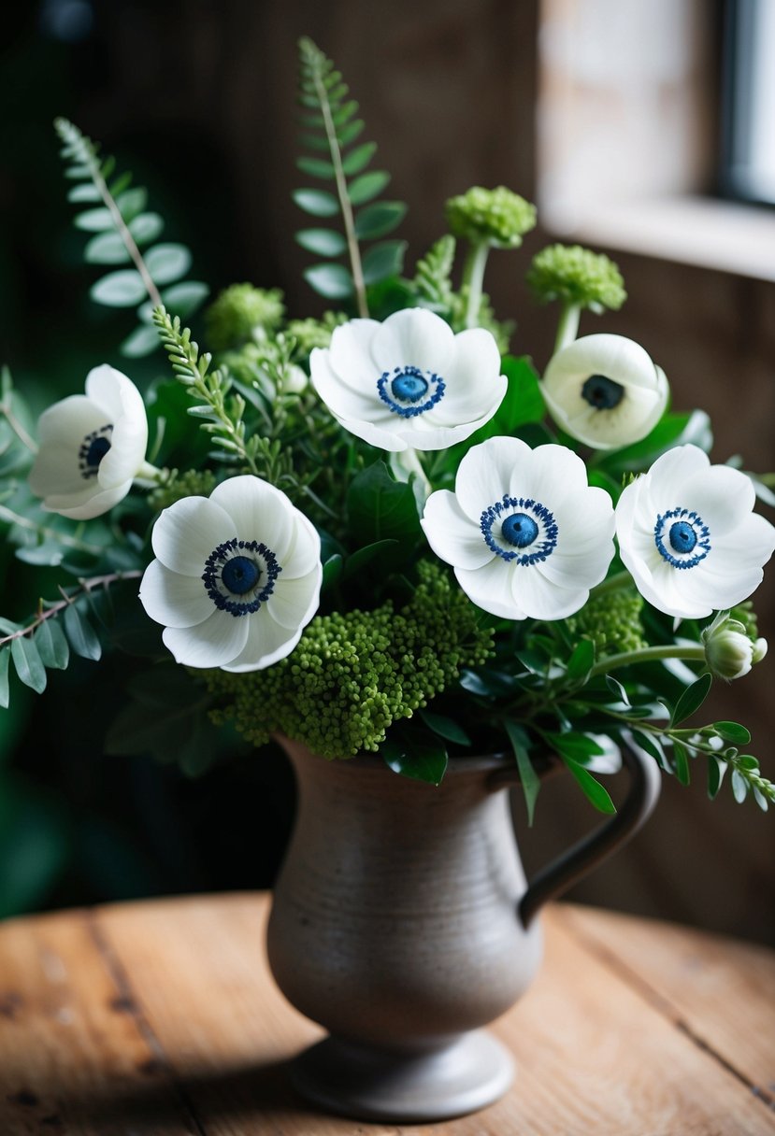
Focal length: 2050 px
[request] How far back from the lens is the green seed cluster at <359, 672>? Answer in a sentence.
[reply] The distance between the lens and the green seed cluster at <359, 672> is 76.4 centimetres.
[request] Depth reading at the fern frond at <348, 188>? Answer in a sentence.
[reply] The z-distance from the camera to the fern frond at <348, 188> is 97.7 centimetres.
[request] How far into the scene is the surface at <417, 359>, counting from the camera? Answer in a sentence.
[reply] From the lens, the surface at <417, 359> is about 79.9 centimetres away.
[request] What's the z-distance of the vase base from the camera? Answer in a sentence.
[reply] From the lens, the vase base is about 87.3 centimetres away.
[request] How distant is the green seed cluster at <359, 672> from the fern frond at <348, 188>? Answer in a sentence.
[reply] The vector from the fern frond at <348, 188> to the green seed cluster at <359, 672> has a length of 30.7 centimetres.
